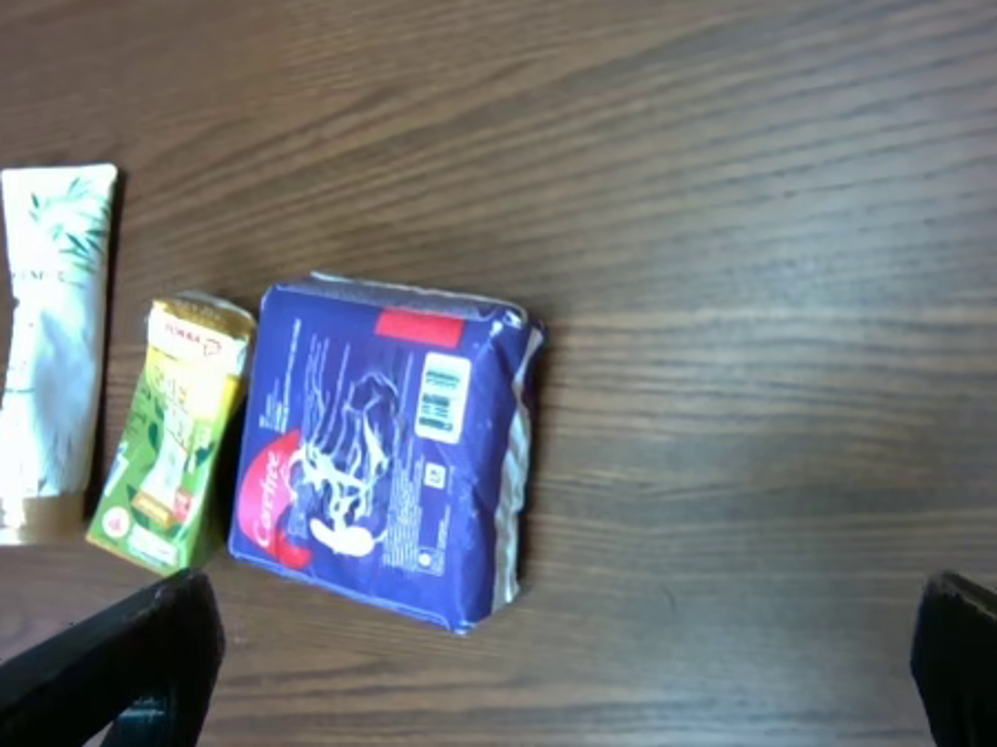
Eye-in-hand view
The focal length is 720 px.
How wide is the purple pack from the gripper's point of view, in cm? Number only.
12.7
